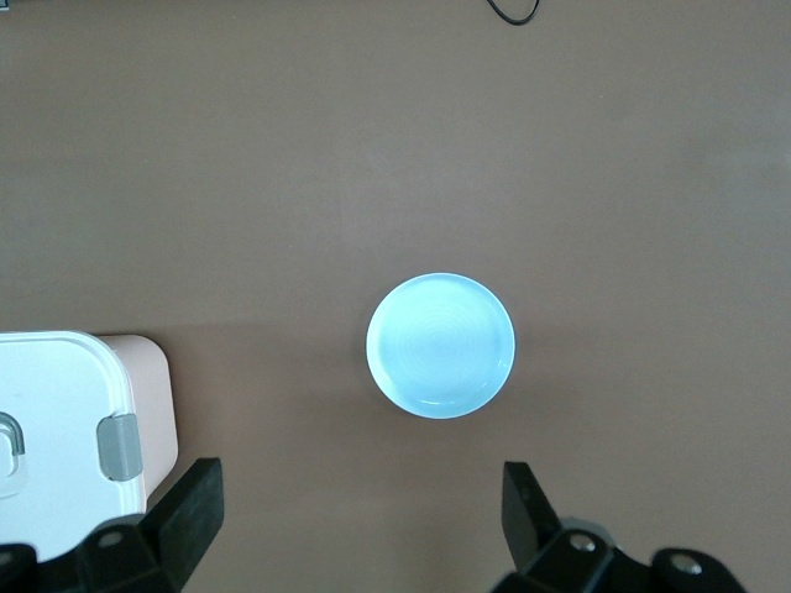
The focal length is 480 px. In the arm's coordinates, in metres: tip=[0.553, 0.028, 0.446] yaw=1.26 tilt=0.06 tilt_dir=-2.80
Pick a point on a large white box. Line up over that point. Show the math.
Large white box: at (89, 447)
Spot straight below the gripper: (400, 322)
Gap right in the picture ≈ -0.306 m
Gap up in the picture ≈ -0.106 m
Picture right, in the arm's axes = (cos(yaw), sin(yaw)) = (cos(1.26), sin(1.26)) = (0.306, 0.952)
Picture up, in the arm's axes = (-sin(yaw), cos(yaw)) = (-0.952, 0.306)
Move = gap right × picture right + gap up × picture up = -0.306 × (0.306, 0.952) + (-0.106) × (-0.952, 0.306) = (0.007, -0.324) m
Goal = tip + move = (0.553, 0.028) + (0.007, -0.324) = (0.560, -0.296) m
Length of the move = √(0.007² + (-0.324)²) = 0.324 m
Lined up before the move (within 0.02 m)? 0.324 ≥ 0.02, so no
